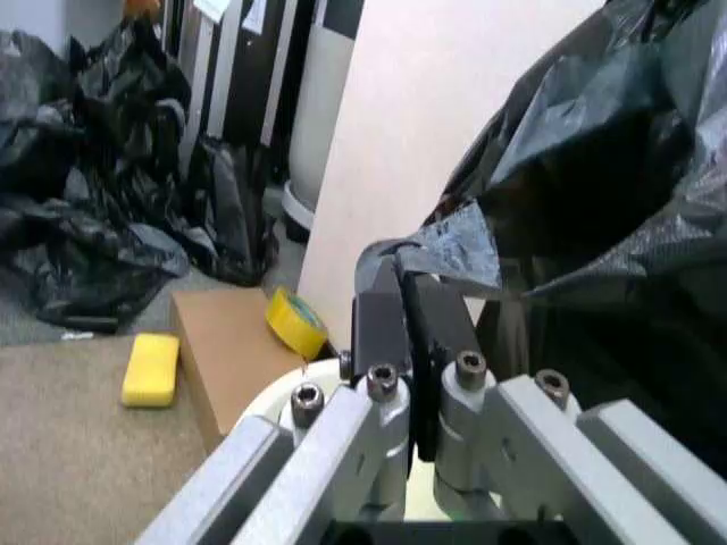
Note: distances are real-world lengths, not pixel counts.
The estimated distance from the point at (x=198, y=109) to the point at (x=187, y=56) is 12.6 cm.
Of the point at (x=187, y=56) and the point at (x=147, y=267), the one sitting further away is the point at (x=187, y=56).
The estimated depth of the point at (x=105, y=120) from the camera is 78.8 cm.
The distance from the camera to the point at (x=198, y=109) is 105.8 cm.
The z-distance from the camera to the point at (x=113, y=467) is 45.3 cm.
From the viewpoint of this photo, the point at (x=247, y=56) is 108.6 cm away.
